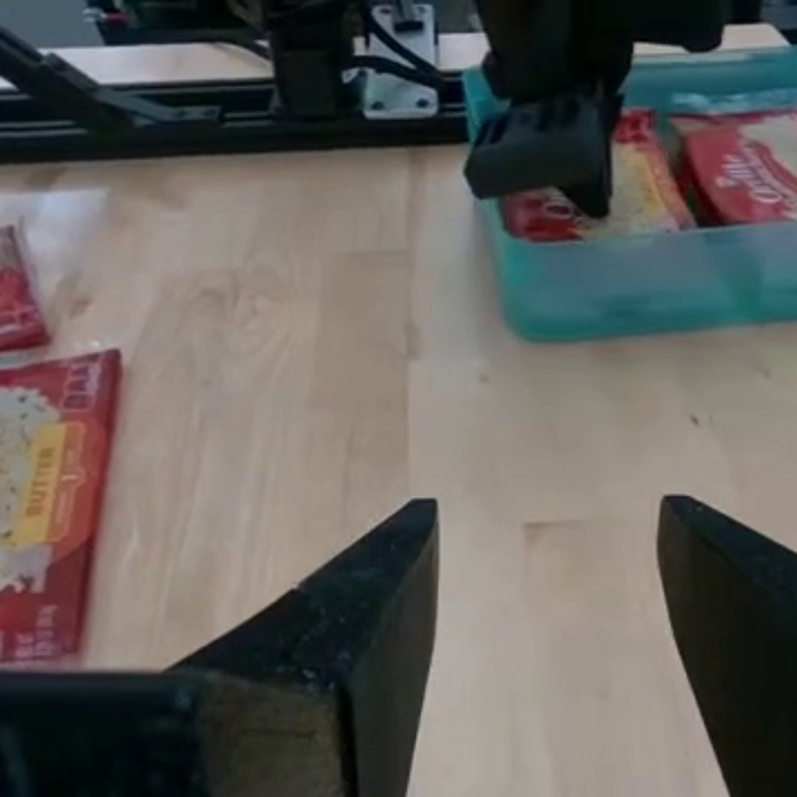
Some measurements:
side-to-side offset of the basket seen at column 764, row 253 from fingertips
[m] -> right 0.124 meters
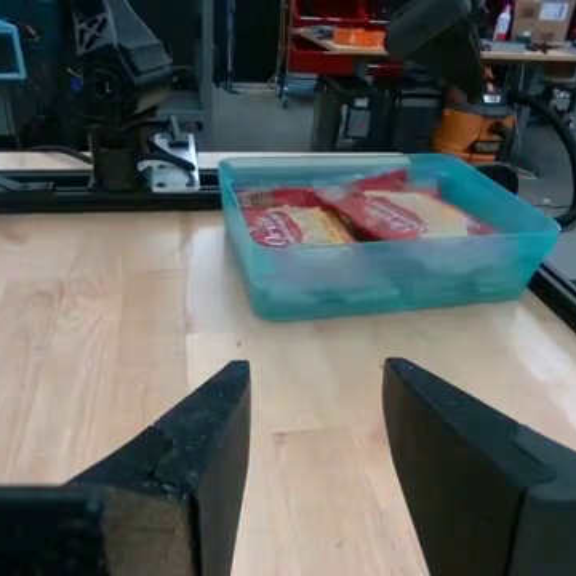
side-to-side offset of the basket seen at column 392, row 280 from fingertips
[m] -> right 0.085 meters
